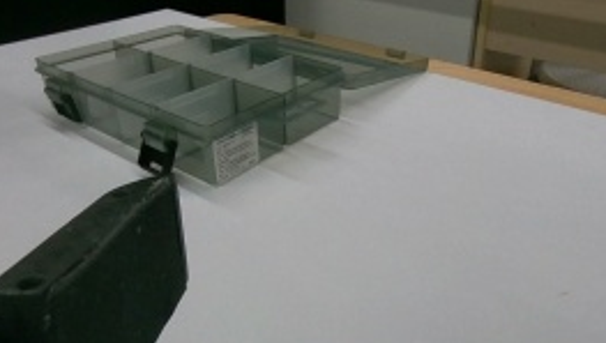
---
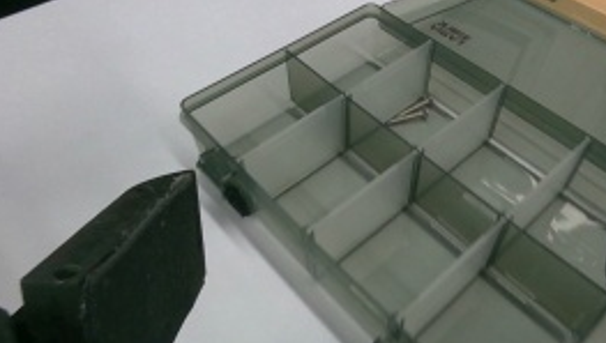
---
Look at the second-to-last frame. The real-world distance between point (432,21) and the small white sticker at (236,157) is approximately 1.36 meters.
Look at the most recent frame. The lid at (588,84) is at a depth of 0.29 meters.
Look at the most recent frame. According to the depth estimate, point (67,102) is 0.32 meters from the camera.
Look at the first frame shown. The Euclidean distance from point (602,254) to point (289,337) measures 0.16 meters.
